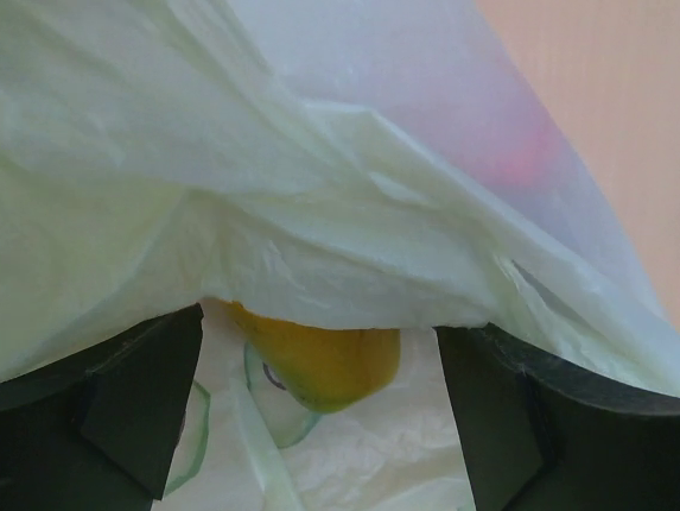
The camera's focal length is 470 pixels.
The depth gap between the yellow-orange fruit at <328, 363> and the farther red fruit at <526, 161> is 3.5 centimetres.
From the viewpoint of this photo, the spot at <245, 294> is 15.8 centimetres away.
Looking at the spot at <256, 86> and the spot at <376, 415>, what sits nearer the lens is the spot at <256, 86>.
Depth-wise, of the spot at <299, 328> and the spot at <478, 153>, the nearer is the spot at <299, 328>.
